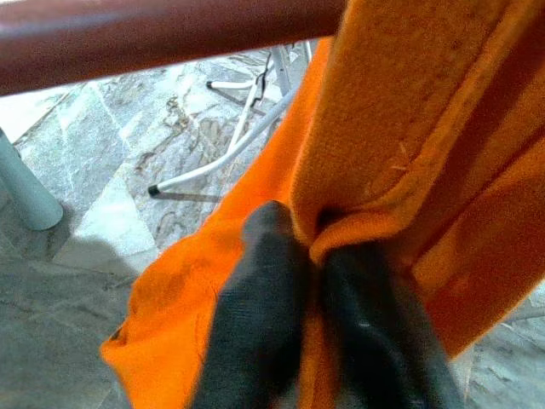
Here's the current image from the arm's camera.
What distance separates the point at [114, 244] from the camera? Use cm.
86.1cm
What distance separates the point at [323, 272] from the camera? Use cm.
6.6cm
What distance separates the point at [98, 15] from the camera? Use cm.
7.6cm
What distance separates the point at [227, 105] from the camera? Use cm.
127.7cm
